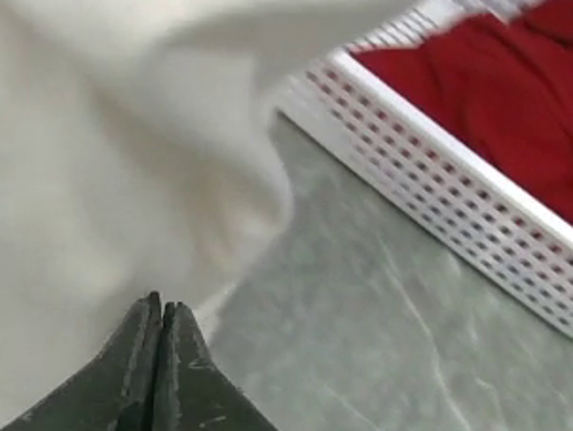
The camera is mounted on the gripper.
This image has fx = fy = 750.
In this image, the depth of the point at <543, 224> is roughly 39.4 centimetres.
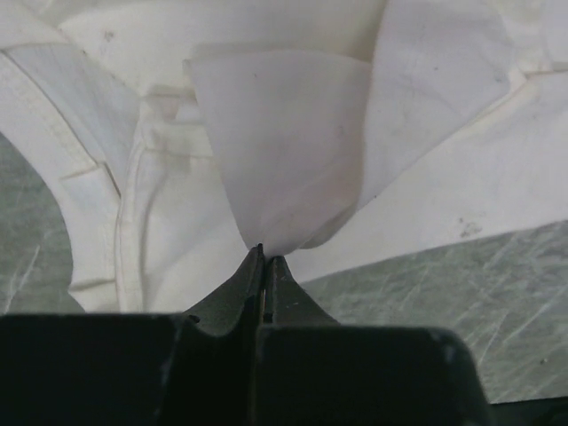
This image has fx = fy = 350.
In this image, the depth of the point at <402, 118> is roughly 18.9 centimetres.
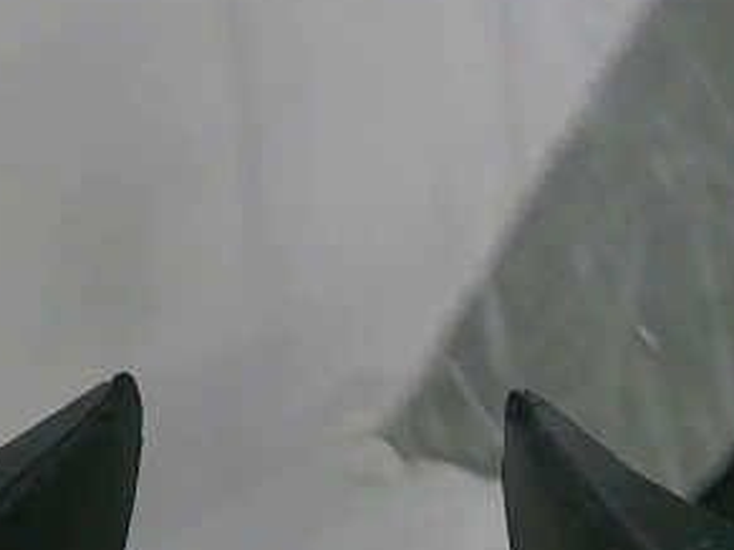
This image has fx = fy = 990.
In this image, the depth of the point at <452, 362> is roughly 39.7 centimetres.
